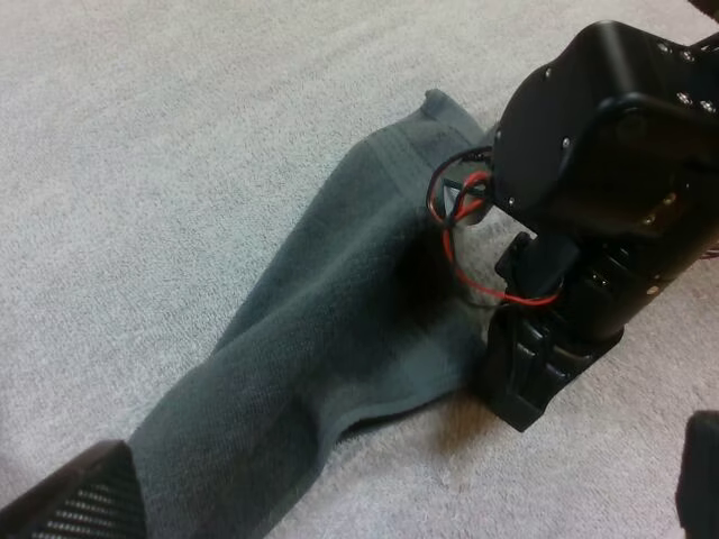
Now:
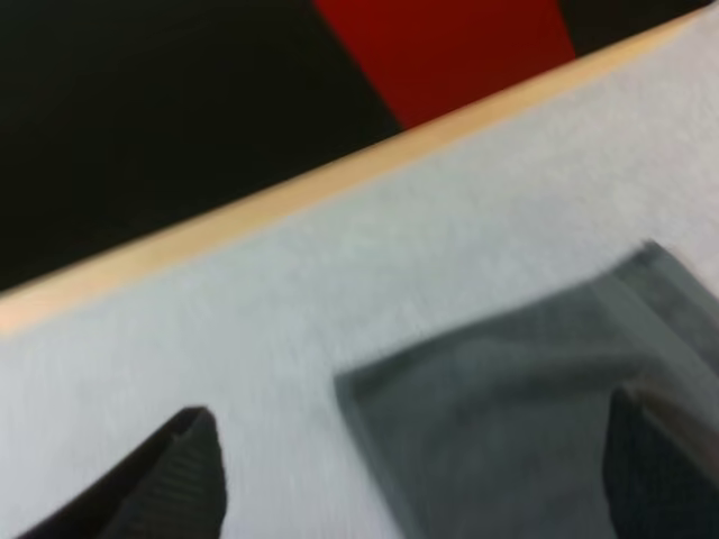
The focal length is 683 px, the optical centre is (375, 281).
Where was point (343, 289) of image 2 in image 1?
out of view
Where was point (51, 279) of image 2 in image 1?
out of view
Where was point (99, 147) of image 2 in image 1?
out of view
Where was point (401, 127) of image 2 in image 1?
out of view
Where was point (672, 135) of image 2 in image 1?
out of view
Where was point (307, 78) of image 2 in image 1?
out of view
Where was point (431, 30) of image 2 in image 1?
out of view
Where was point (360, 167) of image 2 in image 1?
out of view
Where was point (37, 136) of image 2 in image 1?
out of view
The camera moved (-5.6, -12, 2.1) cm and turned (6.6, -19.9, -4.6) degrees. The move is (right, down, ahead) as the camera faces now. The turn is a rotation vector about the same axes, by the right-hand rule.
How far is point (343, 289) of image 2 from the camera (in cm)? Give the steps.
Match in image 1: out of view, so can't triangulate
Estimated depth ≈ 53.8 cm
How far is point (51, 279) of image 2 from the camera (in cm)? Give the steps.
Match in image 1: out of view, so can't triangulate
Estimated depth ≈ 58.1 cm
